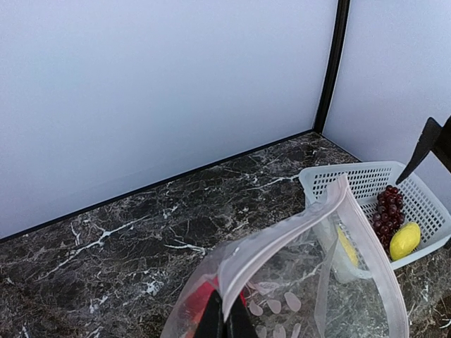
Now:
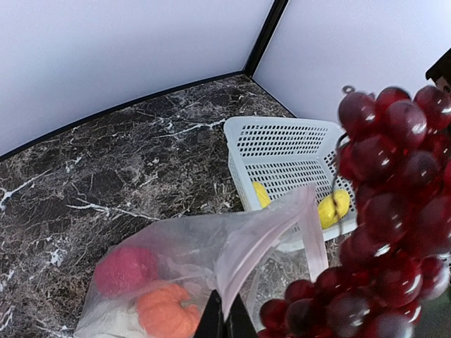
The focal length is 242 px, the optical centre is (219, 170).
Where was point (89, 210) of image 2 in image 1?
[186, 249]
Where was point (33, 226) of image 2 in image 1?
[131, 260]
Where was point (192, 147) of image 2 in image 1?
[277, 197]
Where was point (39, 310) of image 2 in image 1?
[129, 333]
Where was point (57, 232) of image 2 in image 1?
[155, 267]
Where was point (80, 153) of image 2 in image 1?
[176, 203]
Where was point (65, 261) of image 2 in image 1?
[161, 291]
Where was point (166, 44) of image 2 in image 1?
[245, 108]
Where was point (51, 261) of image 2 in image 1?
[146, 291]
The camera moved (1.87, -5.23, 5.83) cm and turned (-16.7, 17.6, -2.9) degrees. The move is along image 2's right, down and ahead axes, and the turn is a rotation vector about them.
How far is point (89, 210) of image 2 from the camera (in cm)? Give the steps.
In image 1: (186, 249)
Lens distortion: too large to triangulate
Estimated depth ~ 37.0 cm
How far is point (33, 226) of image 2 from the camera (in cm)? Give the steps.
In image 1: (131, 260)
Lens distortion: too large to triangulate
Estimated depth ~ 31.7 cm
